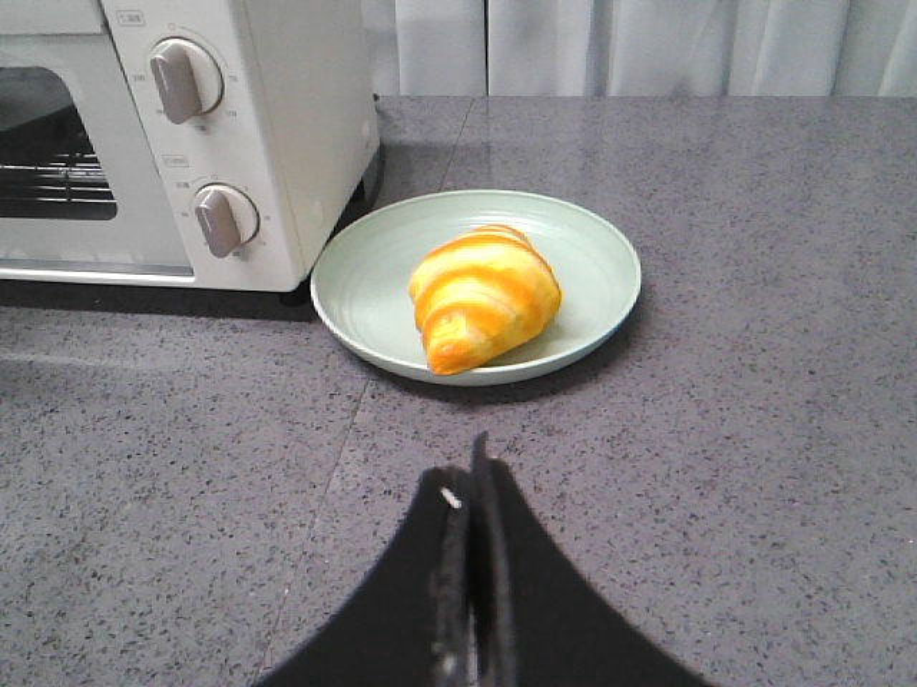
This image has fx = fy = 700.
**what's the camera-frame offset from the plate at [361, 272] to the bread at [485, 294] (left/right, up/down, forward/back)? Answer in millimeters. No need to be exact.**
right: 75mm, down: 19mm, back: 102mm

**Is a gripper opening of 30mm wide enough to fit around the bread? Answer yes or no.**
no

